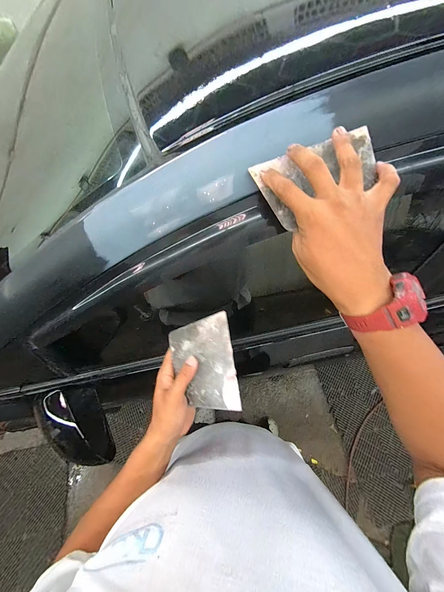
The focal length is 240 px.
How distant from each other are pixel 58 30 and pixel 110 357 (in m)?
1.167

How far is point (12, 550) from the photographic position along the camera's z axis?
3.912ft

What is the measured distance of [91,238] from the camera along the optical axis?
349 mm

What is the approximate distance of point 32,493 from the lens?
129.2 centimetres

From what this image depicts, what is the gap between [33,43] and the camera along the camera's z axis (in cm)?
85.9

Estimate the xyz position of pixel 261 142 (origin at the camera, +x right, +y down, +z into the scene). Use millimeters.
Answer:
(49, -190, 297)

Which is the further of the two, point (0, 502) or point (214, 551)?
point (0, 502)

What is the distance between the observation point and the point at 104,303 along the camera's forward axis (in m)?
0.708

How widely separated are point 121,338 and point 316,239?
689 millimetres

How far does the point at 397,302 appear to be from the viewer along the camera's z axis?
0.772 ft

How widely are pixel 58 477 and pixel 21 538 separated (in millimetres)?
279

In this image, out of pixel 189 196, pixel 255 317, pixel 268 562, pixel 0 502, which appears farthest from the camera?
pixel 0 502

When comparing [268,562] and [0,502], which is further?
[0,502]

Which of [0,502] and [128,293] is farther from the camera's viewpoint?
[0,502]

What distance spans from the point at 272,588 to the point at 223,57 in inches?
47.68

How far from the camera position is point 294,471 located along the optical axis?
1.173 feet

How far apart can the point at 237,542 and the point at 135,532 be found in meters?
0.102

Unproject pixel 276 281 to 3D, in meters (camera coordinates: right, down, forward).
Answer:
(0.208, -0.057, 0.918)

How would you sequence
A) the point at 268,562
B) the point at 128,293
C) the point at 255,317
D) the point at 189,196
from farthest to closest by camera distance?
the point at 255,317 > the point at 128,293 > the point at 189,196 > the point at 268,562

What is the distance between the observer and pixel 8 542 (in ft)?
3.965

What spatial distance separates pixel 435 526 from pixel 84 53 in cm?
146.2

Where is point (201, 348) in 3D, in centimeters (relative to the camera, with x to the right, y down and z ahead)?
(-3.2, 8.4, 37.9)

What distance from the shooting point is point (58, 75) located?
2.992ft
